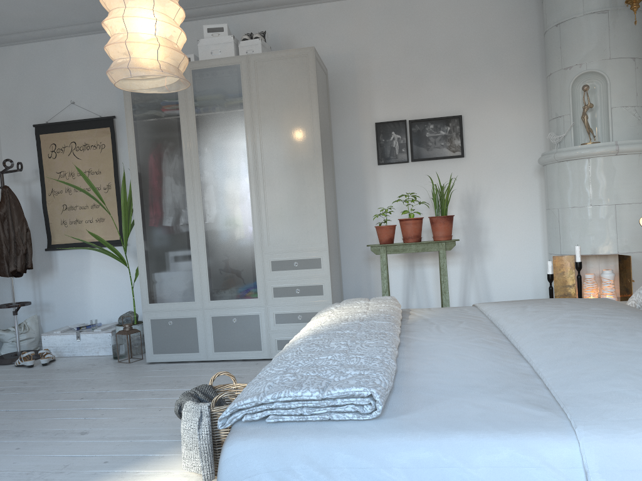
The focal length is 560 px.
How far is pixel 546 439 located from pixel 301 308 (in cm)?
294

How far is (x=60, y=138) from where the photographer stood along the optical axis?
493 cm

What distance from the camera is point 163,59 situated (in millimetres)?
2240

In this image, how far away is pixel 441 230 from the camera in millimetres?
3964

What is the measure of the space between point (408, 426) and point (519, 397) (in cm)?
28

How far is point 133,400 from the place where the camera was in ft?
10.7

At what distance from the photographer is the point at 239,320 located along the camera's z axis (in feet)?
13.2

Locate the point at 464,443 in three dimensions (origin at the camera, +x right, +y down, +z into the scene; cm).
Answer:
(28, 38, 108)

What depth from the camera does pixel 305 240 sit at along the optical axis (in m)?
3.91

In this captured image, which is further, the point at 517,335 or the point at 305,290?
the point at 305,290

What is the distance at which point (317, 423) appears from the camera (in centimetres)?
119

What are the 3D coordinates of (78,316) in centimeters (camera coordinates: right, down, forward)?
(-220, 60, 504)

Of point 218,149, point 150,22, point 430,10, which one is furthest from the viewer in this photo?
point 218,149

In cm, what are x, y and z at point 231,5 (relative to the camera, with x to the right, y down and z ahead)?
(-73, -201, 456)

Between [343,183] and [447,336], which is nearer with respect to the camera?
[447,336]

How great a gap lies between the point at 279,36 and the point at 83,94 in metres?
1.83

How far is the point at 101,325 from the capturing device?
485 cm

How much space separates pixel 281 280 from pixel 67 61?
288cm

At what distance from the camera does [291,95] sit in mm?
3870

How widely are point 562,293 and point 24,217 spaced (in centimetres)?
420

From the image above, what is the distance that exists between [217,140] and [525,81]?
387 centimetres

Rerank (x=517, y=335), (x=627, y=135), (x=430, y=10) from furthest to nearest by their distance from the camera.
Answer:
(x=430, y=10), (x=627, y=135), (x=517, y=335)

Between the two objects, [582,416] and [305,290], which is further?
[305,290]
